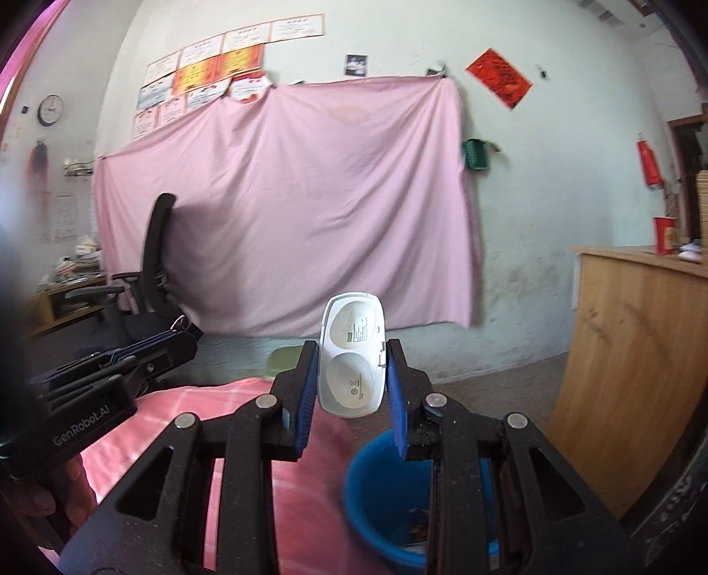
how far is the white plastic case at (352, 354) from the point at (388, 510) in real life
A. 45.3 centimeters B. 72.3 centimeters
A. 45.3 centimeters
how far is the point at (402, 473) from the point at (305, 254) in real life
A. 55.2 centimeters B. 87.5 centimeters
B. 87.5 centimeters
how far is the point at (136, 178) from the point at (533, 155) in real life
A. 65.0 centimeters B. 114.2 centimeters C. 200.6 centimeters D. 352.6 centimeters
C. 200.6 centimeters
how far is the point at (520, 407) from the point at (391, 258) in real life
A. 153.3 centimeters B. 86.8 centimeters
B. 86.8 centimeters
is the white plastic case at (352, 354) more distant from the lens than the point at (388, 510)
A. Yes B. No
B. No
Can you see whether the point at (402, 473) or the point at (391, 258) is farther from the camera?
A. the point at (402, 473) B. the point at (391, 258)
B. the point at (391, 258)
distance from camera to the point at (305, 254)?
A. 686.4 centimeters B. 199.7 centimeters C. 107.7 centimeters D. 370.2 centimeters
C. 107.7 centimeters
What's the depth of the point at (136, 178) in this frame?
A. 208.3 centimeters B. 98.7 centimeters
B. 98.7 centimeters
